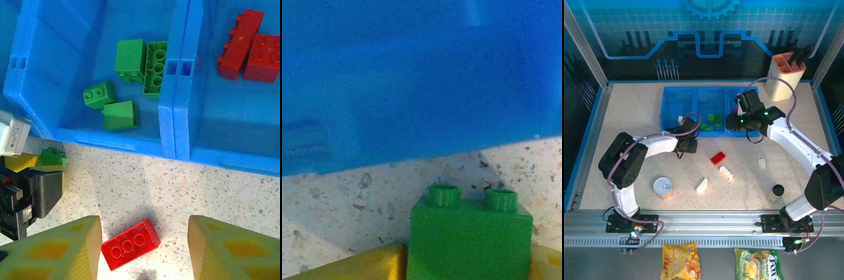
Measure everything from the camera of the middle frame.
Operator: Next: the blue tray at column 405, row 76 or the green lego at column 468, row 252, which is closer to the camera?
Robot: The blue tray, by the look of it.
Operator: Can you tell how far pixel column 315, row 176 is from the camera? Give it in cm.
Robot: Maybe 9.8 cm.
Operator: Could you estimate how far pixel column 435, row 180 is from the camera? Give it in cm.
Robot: Its depth is about 9.4 cm.
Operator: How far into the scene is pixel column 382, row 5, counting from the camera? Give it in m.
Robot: Estimated at 0.092 m.
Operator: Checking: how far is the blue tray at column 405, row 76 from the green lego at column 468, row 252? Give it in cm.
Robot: The distance is about 5.6 cm.
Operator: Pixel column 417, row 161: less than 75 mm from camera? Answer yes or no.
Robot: No.
